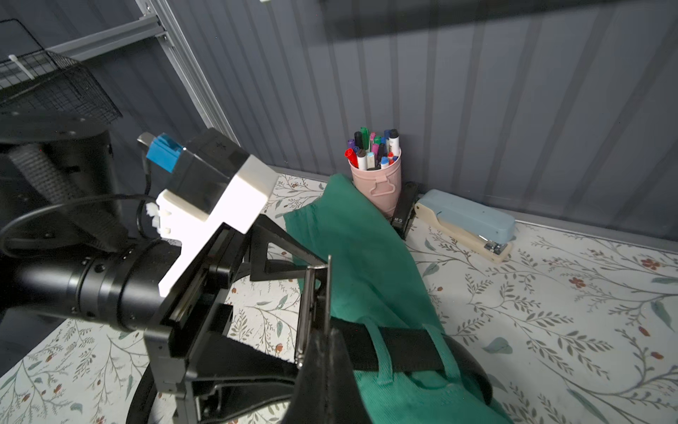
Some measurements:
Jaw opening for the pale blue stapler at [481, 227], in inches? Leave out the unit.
2.5
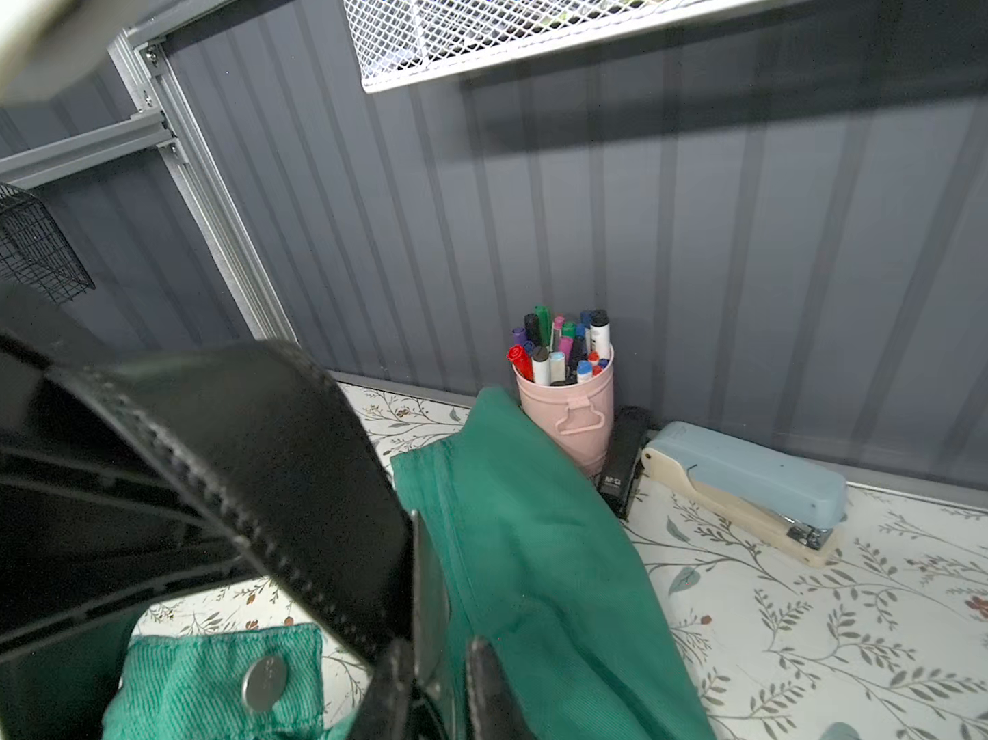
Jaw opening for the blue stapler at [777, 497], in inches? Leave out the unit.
2.6
